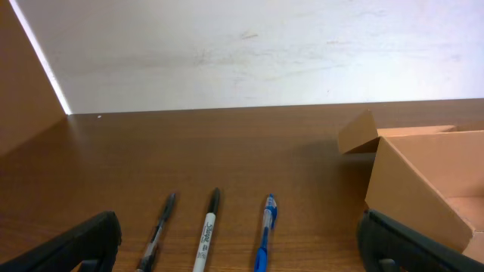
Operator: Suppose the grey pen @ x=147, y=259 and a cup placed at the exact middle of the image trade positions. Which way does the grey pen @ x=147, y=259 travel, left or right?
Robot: right
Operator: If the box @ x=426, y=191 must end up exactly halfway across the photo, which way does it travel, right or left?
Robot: left
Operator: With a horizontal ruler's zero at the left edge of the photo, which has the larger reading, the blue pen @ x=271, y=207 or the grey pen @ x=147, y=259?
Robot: the blue pen
